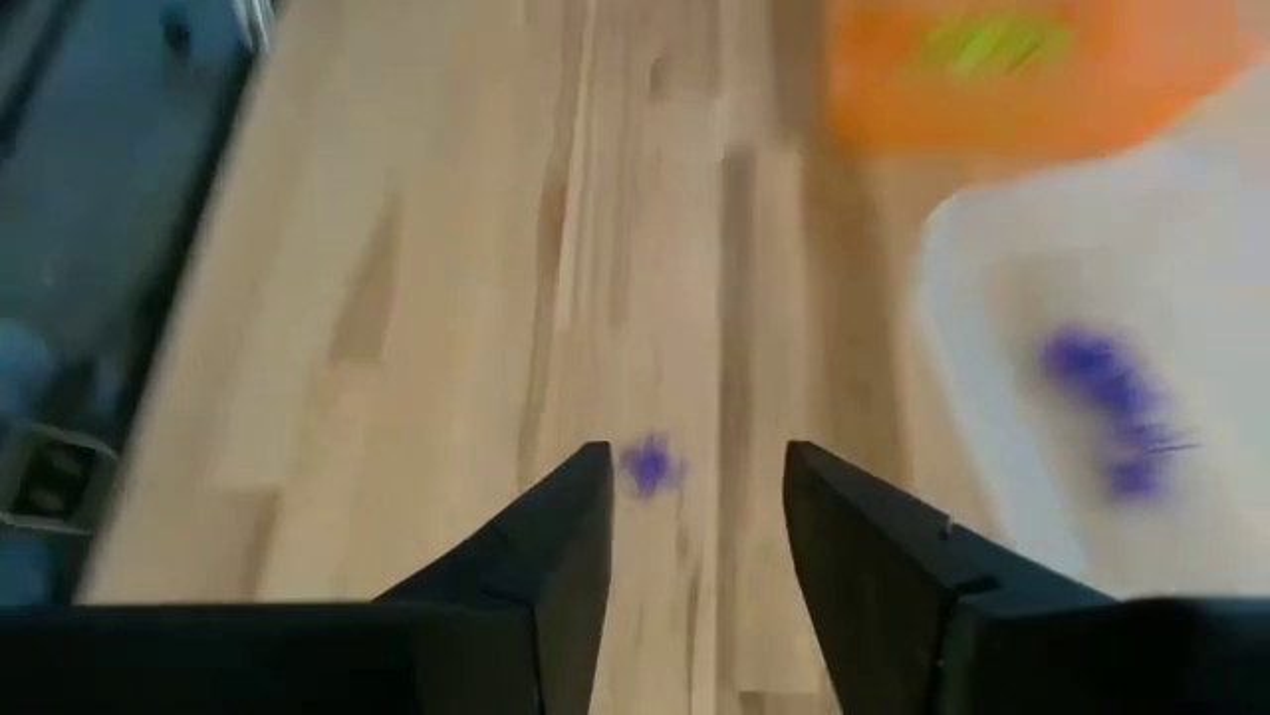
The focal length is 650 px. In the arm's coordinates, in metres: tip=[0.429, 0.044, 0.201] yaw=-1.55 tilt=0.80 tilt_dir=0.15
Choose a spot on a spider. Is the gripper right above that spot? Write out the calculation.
Spider: pixel (649, 467)
Going straight down, the gripper lands at: (730, 581)
Gap right in the picture ≈ -0.036 m
Gap up in the picture ≈ 0.053 m
Picture right, in the arm's axes = (cos(yaw), sin(yaw)) = (cos(-1.55), sin(-1.55)) = (0.021, -1.000)
Picture up, in the arm's axes = (-sin(yaw), cos(yaw)) = (1.000, 0.021)
Move = gap right × picture right + gap up × picture up = -0.036 × (0.021, -1.000) + 0.053 × (1.000, 0.021) = (0.052, 0.037) m
Goal = tip + move = (0.429, 0.044) + (0.052, 0.037) = (0.481, 0.081) m
Length of the move = √(0.052² + 0.037²) = 0.064 m
Lined up (within 0.02 m)? 0.064 ≥ 0.02, so no
